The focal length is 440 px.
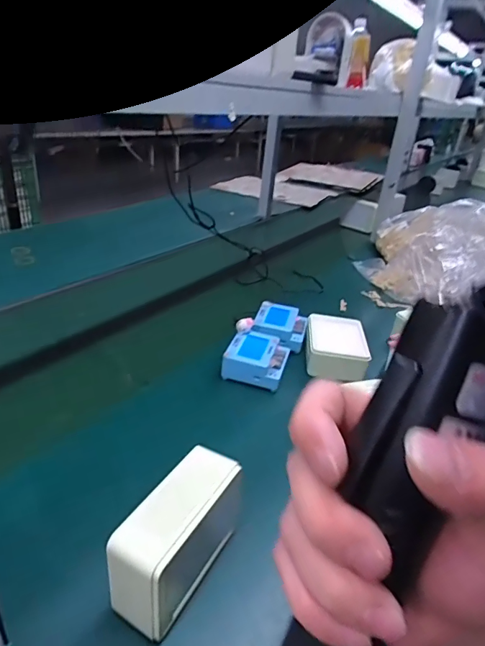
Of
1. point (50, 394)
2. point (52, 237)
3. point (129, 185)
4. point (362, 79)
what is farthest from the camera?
point (129, 185)

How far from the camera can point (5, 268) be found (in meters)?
1.10

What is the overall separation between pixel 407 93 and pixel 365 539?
4.855 ft

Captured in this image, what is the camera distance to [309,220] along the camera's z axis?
183.7cm

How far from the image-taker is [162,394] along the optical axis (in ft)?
2.45

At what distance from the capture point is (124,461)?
0.71 metres

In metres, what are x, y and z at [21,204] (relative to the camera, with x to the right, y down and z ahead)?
(-0.981, -0.525, 1.943)

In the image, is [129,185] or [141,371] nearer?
[141,371]

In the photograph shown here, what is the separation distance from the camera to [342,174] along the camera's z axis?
94.62 inches

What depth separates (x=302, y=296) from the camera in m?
1.03

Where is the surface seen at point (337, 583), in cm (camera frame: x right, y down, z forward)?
(3.3, 8.9, 14.9)

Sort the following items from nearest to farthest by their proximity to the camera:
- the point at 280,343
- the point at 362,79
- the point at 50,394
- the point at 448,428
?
1. the point at 448,428
2. the point at 50,394
3. the point at 280,343
4. the point at 362,79

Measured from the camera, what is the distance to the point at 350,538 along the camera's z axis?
0.480 ft

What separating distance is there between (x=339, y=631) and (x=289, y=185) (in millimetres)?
2304

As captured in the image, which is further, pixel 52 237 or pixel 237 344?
pixel 52 237

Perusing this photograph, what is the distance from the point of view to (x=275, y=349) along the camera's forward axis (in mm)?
752

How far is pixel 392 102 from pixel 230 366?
1068 mm

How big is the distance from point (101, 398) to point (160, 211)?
592 millimetres

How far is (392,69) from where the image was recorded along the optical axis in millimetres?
1495

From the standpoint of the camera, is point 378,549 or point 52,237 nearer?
point 378,549

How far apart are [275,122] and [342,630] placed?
158.6 cm

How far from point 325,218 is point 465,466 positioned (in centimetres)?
184.6

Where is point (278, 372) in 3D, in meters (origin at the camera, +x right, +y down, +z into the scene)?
(0.059, 0.082, 0.716)
